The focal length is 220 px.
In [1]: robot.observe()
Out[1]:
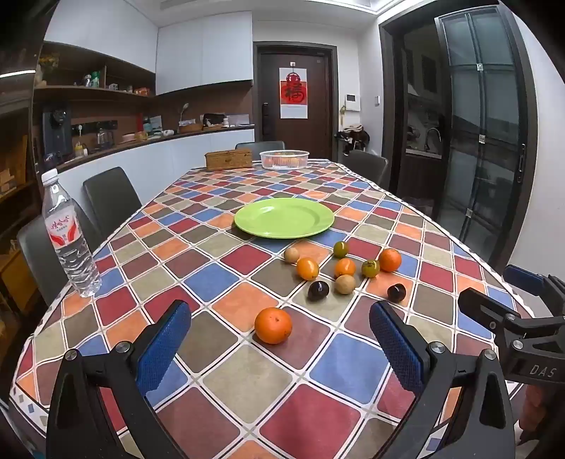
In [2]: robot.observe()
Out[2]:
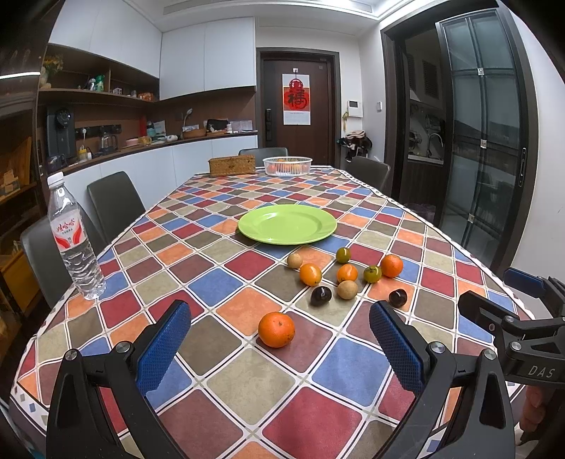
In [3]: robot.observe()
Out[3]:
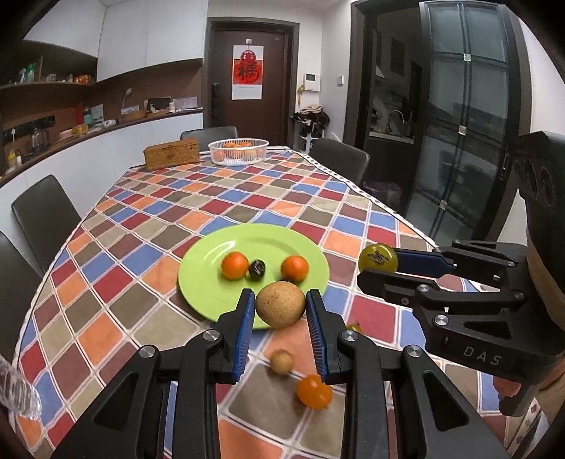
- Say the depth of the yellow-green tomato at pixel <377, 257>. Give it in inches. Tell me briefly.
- Close to 5.4 inches.
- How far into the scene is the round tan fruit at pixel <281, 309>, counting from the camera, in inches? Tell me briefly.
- 4.5 inches, roughly.
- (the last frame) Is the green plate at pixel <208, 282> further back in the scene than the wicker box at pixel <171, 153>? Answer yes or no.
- No.
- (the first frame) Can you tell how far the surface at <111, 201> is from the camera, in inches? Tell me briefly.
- About 35.3 inches from the camera.
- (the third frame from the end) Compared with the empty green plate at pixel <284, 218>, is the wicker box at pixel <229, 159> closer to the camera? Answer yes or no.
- No.
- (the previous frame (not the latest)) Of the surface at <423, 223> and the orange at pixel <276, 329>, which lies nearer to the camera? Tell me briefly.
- Pretty sure it's the orange at pixel <276, 329>.
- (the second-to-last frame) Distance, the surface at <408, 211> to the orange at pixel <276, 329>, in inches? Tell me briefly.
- Close to 23.0 inches.
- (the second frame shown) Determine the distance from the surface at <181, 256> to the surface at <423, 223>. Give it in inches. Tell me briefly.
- Best guess: 24.0 inches.
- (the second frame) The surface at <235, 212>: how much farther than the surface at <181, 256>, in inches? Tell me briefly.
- That's about 8.1 inches.
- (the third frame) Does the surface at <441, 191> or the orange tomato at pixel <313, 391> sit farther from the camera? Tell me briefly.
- Probably the surface at <441, 191>.
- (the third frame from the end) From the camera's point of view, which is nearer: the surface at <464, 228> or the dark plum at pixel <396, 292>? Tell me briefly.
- the dark plum at pixel <396, 292>
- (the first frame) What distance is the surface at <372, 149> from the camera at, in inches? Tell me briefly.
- Estimated at 81.4 inches.
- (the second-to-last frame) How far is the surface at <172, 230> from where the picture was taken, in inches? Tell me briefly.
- The depth is 20.2 inches.
